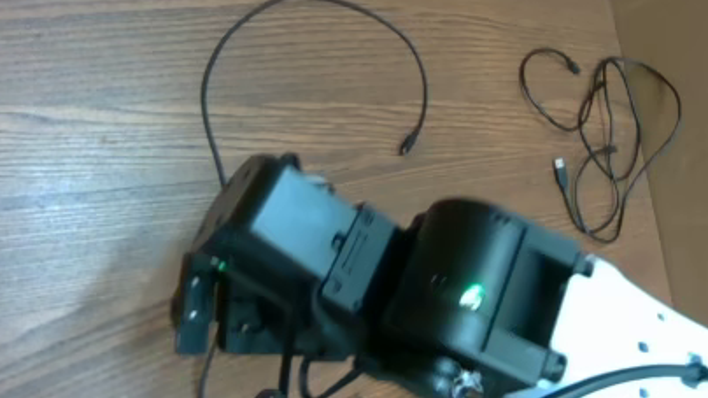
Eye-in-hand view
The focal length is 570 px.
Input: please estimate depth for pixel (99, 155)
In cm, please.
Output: about 49.1 cm
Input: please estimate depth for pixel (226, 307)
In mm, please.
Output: about 355 mm
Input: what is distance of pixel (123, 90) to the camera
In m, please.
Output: about 0.512 m
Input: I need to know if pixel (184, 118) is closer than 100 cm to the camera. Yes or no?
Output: yes
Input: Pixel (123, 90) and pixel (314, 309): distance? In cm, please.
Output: about 33.5 cm
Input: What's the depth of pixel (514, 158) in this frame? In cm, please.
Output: about 78.1 cm
